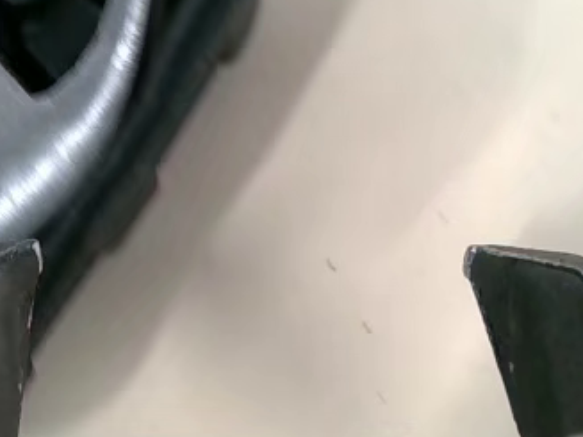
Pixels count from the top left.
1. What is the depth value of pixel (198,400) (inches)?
5.0 in
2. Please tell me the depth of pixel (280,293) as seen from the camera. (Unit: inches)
5.2 in
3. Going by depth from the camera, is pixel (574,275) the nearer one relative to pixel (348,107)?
Yes
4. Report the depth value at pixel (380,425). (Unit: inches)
5.0 in
